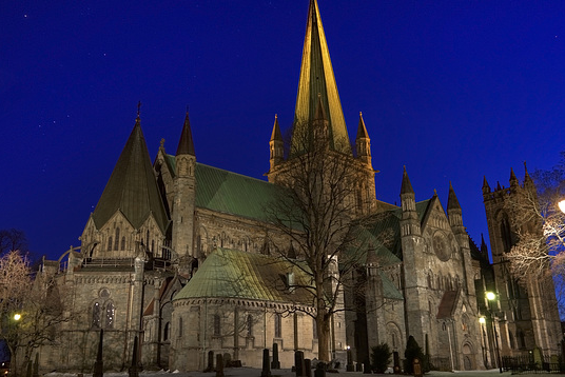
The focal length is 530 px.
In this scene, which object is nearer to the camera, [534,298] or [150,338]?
[150,338]

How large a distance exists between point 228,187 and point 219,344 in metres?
24.7

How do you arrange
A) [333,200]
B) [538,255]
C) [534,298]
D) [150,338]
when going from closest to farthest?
[538,255] < [333,200] < [150,338] < [534,298]

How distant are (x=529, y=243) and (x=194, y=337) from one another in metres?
21.6

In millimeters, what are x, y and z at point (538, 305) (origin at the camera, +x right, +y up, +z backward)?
(31518, -14482, -65476)

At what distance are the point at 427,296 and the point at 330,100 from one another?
28740 millimetres

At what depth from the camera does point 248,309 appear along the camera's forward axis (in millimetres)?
37190

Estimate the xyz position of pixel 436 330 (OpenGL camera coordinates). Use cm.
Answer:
(1521, -1396, -5234)

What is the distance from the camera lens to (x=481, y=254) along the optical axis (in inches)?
3060

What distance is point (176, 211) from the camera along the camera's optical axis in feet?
160

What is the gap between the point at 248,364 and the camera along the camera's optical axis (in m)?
35.8

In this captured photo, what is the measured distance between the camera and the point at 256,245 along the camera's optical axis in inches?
2152

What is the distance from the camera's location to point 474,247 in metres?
77.5

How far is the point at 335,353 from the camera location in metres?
42.2

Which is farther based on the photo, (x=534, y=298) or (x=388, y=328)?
(x=534, y=298)

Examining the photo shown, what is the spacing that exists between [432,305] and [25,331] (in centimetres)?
3718

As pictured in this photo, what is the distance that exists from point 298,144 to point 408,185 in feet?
96.7

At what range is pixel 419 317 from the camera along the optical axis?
166 feet

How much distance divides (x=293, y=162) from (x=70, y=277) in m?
22.9

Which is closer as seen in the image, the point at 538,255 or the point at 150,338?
the point at 538,255

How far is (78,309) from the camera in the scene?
4233 centimetres

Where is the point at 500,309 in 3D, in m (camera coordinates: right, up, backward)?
(27.48, -15.23, -67.05)

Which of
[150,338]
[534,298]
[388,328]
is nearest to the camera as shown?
[150,338]
